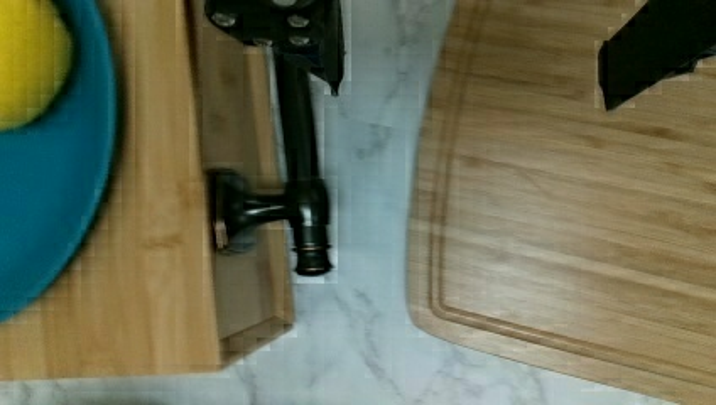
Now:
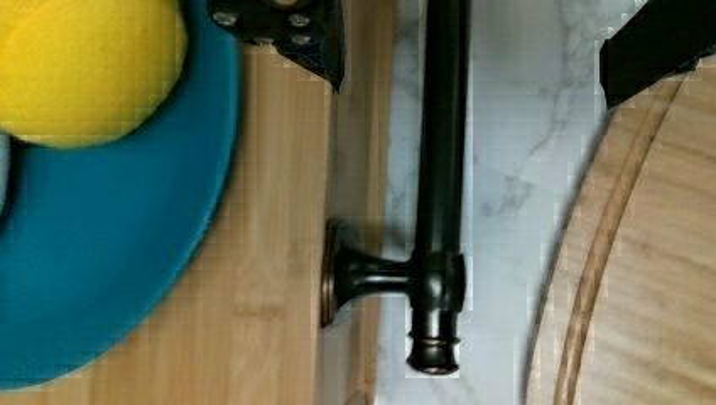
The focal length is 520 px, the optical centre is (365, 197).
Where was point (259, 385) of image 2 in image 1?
[170, 298]
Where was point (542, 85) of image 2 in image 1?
[385, 47]
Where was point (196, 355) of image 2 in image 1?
[118, 286]
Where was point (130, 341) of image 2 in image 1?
[65, 286]
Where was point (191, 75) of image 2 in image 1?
[79, 69]
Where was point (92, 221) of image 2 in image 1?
[19, 198]
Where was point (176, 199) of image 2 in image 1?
[81, 166]
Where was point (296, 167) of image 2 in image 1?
[173, 128]
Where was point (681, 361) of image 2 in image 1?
[516, 243]
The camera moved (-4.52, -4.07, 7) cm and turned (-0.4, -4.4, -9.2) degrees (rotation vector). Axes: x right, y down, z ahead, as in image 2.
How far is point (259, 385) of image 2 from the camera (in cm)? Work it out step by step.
Same point in image 1: (170, 298)
Lens distortion: small
Without the rotation = (170, 298) rotated by (0.4, 4.4, 9.2) degrees = (202, 263)
Parallax in y = 263 − 385 = -122 px
Pixels from centre = 263 − 197 = 66 px
Depth = (focal length × move down − pixels from centre × move ahead) / parallax = (520 × (-4.07) − 66 × 7) / (-122) = (-2116.4 − 462) / (-122) = -2578.4 / (-122) = 21.1 cm
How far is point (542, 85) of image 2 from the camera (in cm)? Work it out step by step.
Same point in image 1: (385, 47)
Lens distortion: small
Without the rotation = (385, 47) rotated by (0.4, 4.4, 9.2) degrees = (449, 50)
Parallax in x = 449 − 542 = -93 px
Pixels from centre = 449 − 365 = 84 px
Depth = (focal length × move right − pixels from centre × move ahead) / parallax = (520 × (-4.52) − 84 × 7) / (-93) = (-2350.4 − 588) / (-93) = -2938.4 / (-93) = 31.6 cm
